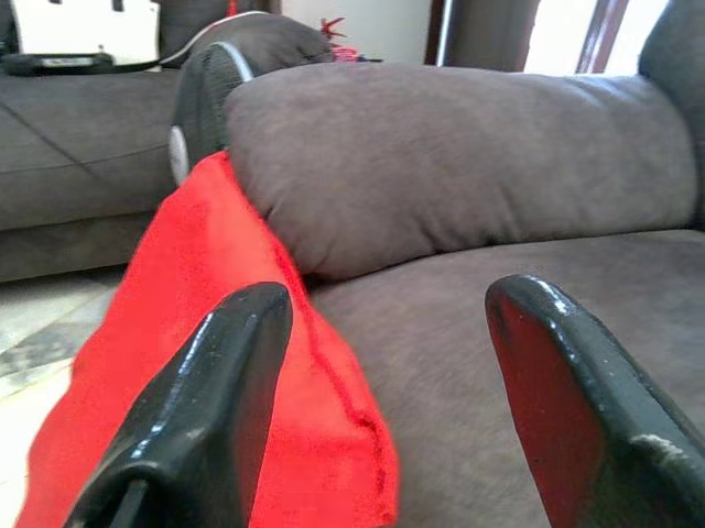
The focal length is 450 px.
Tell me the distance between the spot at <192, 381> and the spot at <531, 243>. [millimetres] 428 mm
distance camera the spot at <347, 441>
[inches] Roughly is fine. 8 in
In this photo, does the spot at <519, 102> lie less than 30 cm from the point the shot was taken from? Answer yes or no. no
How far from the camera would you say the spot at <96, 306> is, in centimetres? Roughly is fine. 99 cm
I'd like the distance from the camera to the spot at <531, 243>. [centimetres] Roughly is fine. 44 cm
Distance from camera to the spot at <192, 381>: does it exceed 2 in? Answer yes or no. yes
